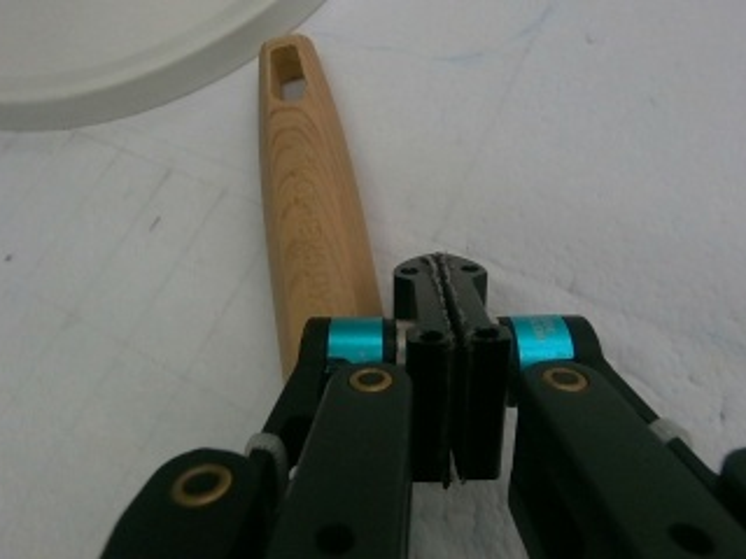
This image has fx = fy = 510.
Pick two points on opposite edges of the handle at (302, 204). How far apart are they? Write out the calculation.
Actual span ≈ 2.3 cm
Edges: (264, 209), (357, 197)
Span in pixels = √((357 - 264)² + (209 - 197)²) = 94 px
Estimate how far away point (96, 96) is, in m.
0.147
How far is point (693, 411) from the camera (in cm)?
10.1
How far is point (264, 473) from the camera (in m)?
0.058
